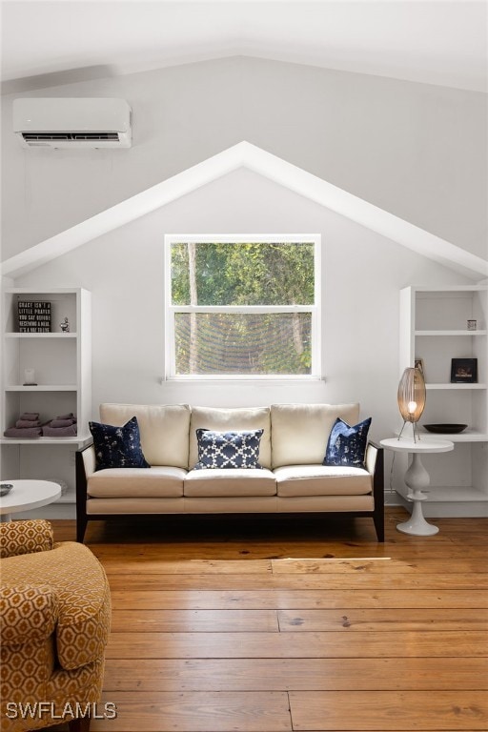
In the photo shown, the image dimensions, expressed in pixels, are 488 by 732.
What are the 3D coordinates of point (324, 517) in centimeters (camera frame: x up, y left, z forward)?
(-105, -56, 408)

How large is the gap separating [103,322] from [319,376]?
1.92 metres

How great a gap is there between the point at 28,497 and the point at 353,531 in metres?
2.34

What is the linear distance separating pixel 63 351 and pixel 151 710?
3419 millimetres

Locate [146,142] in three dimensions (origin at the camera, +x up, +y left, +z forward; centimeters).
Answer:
(158, 69, 415)

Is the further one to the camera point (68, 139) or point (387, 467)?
point (387, 467)

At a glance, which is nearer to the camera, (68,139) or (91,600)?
(91,600)

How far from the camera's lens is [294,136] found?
13.7 ft

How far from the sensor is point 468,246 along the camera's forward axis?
13.9 ft

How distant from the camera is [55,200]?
419 centimetres

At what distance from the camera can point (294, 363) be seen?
203 inches

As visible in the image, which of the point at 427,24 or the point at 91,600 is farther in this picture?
the point at 427,24

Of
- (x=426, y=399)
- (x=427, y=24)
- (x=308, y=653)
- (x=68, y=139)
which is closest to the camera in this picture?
(x=308, y=653)

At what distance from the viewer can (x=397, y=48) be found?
370 cm

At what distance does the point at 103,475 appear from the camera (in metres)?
4.07

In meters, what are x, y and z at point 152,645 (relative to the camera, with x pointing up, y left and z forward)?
(-1.24, 0.40, 2.61)

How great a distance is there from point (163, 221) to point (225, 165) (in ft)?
2.48

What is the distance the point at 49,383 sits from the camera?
5035 mm

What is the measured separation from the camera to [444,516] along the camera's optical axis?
15.3ft

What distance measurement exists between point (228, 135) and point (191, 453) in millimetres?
2395

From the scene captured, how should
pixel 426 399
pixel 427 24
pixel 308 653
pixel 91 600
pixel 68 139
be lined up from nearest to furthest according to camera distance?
pixel 91 600 → pixel 308 653 → pixel 427 24 → pixel 68 139 → pixel 426 399

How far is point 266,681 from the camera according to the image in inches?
90.9

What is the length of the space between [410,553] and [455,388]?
1519 mm
